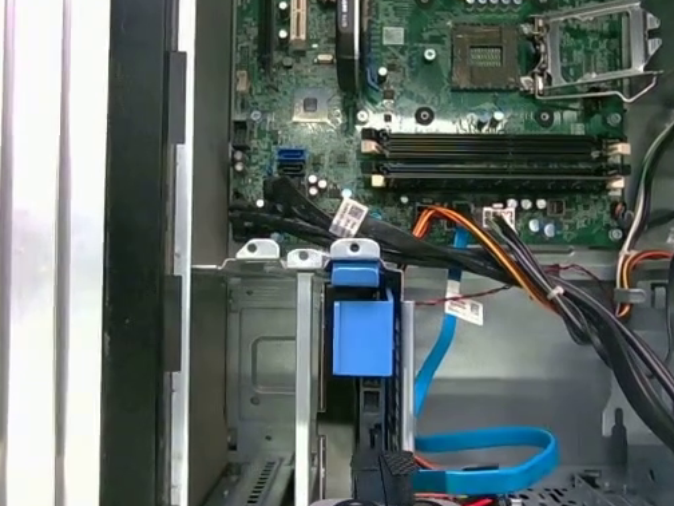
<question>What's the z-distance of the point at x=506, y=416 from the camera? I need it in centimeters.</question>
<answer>33.6</answer>
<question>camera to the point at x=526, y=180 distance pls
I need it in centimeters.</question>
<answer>30.1</answer>
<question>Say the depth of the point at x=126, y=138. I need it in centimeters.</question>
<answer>17.5</answer>
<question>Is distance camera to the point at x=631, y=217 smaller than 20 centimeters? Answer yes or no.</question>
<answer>No</answer>
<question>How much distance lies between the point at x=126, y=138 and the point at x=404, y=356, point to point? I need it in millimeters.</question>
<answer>122</answer>
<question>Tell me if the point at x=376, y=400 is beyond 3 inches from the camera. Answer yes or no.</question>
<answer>Yes</answer>
